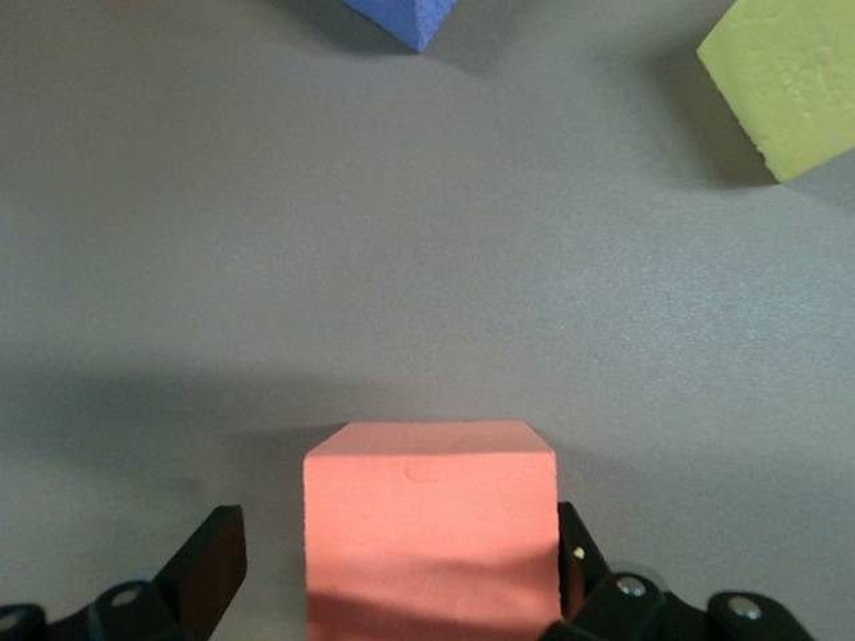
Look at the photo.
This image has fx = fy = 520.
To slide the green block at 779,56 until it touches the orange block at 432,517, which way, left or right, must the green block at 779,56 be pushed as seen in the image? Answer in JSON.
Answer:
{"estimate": "left"}
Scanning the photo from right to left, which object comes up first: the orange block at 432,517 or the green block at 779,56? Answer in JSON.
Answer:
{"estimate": "the green block"}
